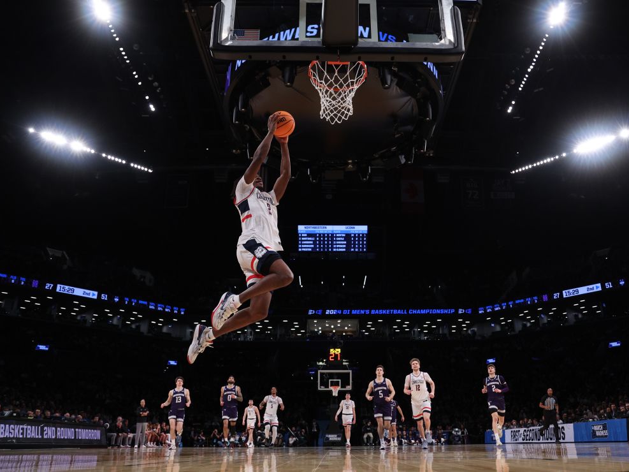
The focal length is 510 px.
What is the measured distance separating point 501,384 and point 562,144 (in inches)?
384

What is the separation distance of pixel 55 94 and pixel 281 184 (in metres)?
12.5

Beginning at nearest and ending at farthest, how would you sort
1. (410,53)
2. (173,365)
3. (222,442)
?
(410,53), (222,442), (173,365)

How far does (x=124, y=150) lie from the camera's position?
17702mm

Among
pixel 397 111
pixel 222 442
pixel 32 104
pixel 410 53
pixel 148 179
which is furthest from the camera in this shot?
pixel 222 442

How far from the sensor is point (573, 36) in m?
12.4

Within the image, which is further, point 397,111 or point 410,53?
point 397,111

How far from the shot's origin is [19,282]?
84.4ft

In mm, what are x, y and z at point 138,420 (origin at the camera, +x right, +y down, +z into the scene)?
(-6138, 6424, 17830)

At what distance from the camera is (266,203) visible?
5.72 metres

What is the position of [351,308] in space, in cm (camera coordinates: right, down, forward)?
(241, 471, 3282)

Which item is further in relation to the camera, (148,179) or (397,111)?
(148,179)

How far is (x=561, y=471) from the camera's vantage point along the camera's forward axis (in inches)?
129

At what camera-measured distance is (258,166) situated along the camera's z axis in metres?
5.45

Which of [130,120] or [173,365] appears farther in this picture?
[173,365]

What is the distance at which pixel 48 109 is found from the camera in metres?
16.1

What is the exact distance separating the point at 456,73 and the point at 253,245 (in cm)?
735

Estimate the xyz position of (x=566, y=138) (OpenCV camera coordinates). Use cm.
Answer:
(861, -332, 1707)

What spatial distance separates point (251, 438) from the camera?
14170mm

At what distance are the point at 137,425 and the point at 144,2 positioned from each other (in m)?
13.7

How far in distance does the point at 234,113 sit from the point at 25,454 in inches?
271

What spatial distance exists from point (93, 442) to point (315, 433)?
13.5 metres

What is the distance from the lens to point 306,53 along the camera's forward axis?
19.8 feet
